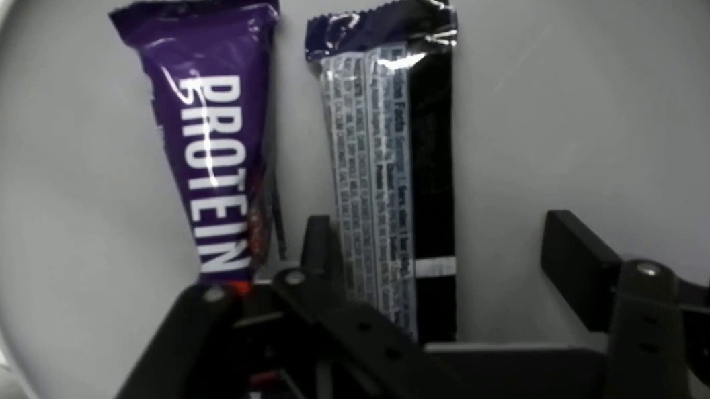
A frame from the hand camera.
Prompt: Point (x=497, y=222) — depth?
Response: 169mm

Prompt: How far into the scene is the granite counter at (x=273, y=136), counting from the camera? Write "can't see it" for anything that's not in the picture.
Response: can't see it

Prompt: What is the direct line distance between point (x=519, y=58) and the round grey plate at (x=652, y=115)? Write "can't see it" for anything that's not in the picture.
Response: 47mm

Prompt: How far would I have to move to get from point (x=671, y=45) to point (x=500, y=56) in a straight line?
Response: 51mm

